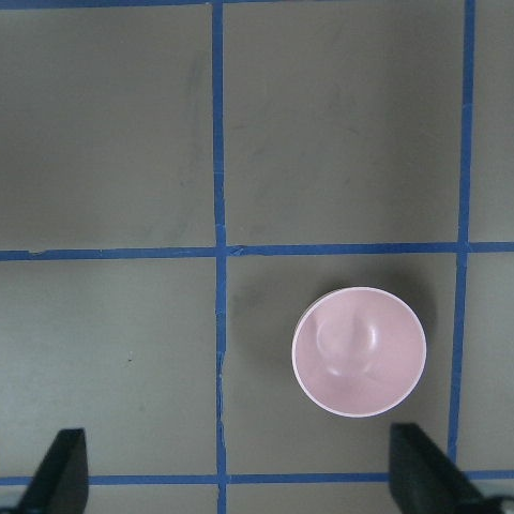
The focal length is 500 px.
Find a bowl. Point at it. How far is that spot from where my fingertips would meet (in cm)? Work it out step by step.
Where the fingertips would meet: pixel (235, 437), depth: about 16.0 cm
Bowl: pixel (359, 352), depth: about 49.3 cm
Ahead = object depth - fingertip depth = 49.3 - 16.0 = 33.3 cm
Right of the fingertips: about 14.8 cm
Down from the fingertips: about 3.6 cm
Distance = sqrt(ahead^2 + right^2 + down^2) = sqrt(33.3^2 + 14.8^2 + 3.6^2) = 36.6 cm
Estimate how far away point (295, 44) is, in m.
0.460
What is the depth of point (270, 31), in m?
0.459
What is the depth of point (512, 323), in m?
0.491
